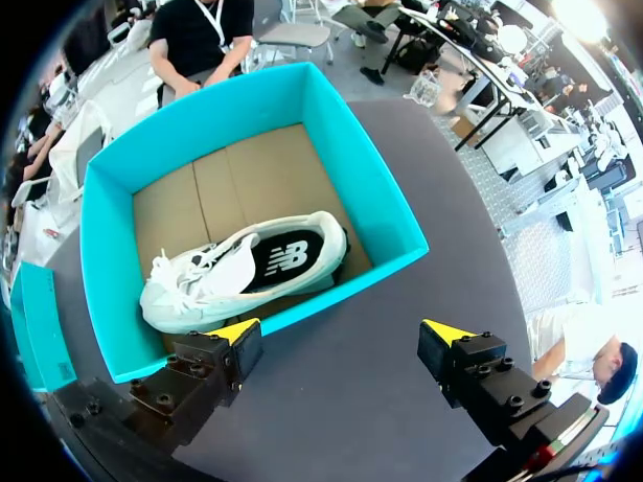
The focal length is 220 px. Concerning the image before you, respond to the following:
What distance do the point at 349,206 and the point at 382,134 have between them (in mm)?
201

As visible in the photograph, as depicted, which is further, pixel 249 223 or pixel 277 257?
pixel 249 223

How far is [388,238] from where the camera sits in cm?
24.7

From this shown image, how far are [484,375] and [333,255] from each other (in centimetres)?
17.1

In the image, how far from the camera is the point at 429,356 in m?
0.089

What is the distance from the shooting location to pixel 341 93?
1.438m

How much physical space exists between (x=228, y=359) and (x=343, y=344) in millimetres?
250

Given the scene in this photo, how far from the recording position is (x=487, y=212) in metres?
0.388

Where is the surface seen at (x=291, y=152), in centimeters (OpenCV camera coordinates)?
(-5.3, -14.9, 34.8)

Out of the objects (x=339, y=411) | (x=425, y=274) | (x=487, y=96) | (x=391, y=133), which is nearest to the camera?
(x=339, y=411)

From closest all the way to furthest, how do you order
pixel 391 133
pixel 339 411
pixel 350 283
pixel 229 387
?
pixel 229 387 < pixel 350 283 < pixel 339 411 < pixel 391 133

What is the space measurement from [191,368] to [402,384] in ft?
1.108

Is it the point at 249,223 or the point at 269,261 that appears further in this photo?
the point at 249,223

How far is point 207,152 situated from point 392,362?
18.12 inches

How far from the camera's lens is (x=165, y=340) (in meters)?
0.251

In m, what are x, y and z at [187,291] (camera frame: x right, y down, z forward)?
(-0.147, 0.053, 0.204)

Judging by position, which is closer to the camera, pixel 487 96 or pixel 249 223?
pixel 249 223

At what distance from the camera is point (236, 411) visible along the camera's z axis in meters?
0.245

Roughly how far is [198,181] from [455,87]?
281.0cm

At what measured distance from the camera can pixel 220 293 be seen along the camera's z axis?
0.197 meters

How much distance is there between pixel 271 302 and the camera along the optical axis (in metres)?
0.292

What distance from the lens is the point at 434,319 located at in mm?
314

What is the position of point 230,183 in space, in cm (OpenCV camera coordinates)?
(-14.7, -9.1, 32.3)
